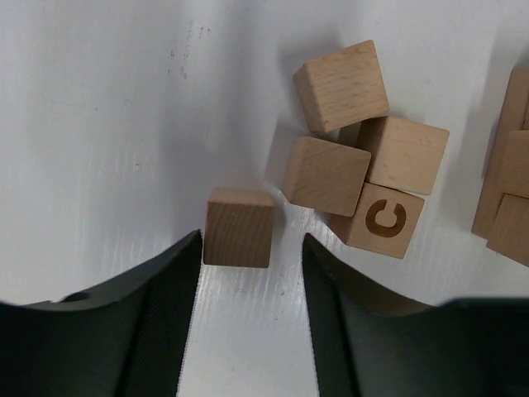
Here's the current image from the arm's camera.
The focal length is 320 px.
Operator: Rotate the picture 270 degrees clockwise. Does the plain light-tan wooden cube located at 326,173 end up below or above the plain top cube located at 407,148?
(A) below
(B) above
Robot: A
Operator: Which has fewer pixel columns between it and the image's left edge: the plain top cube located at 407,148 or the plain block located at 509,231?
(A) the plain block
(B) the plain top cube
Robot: B
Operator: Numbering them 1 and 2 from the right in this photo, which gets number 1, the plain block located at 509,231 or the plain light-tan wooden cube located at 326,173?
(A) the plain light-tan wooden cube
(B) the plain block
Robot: B
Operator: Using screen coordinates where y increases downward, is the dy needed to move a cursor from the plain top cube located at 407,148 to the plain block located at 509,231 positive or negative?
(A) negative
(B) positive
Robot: B
